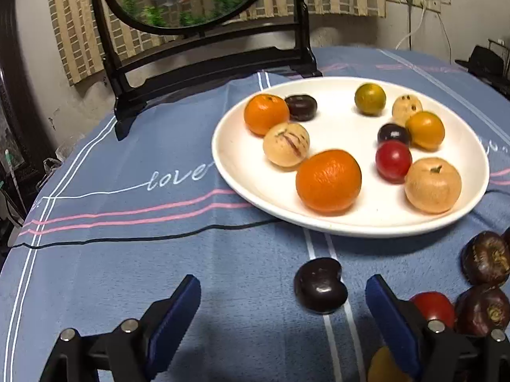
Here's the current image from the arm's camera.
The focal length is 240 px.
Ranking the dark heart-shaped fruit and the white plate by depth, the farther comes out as the white plate.
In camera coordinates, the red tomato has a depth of 10 cm.
